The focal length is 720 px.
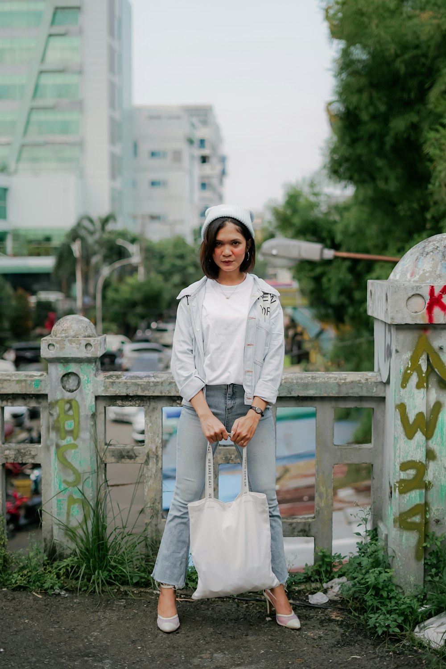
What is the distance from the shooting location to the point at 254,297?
3.10 m

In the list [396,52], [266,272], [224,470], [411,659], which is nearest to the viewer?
[411,659]

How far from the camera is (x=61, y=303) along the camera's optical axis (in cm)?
5216

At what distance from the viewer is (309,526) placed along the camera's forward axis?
368cm

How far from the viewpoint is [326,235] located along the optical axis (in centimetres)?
2000

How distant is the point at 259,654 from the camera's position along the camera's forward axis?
9.77 ft

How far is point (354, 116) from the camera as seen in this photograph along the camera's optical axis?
11.3m

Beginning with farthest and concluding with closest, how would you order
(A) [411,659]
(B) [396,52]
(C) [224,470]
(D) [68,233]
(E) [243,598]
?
(D) [68,233], (C) [224,470], (B) [396,52], (E) [243,598], (A) [411,659]

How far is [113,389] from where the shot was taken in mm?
3625

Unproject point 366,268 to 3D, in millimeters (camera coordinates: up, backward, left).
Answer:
(1621, -17734, -3510)

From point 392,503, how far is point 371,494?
376mm

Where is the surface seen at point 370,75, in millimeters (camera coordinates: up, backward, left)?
(3765, -10516, -2146)

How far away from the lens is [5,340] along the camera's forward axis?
4131 cm

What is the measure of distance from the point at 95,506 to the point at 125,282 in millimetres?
50307

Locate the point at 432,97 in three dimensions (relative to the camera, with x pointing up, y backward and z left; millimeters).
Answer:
(3011, -9219, -2670)

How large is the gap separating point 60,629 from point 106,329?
4652 cm

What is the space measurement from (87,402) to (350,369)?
16682 mm

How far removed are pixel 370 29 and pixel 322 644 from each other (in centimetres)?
884

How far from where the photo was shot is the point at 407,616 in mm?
3141

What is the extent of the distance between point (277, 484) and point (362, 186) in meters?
8.68

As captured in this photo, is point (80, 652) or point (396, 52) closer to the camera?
point (80, 652)

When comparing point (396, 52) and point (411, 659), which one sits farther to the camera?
point (396, 52)

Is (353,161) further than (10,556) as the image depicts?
Yes
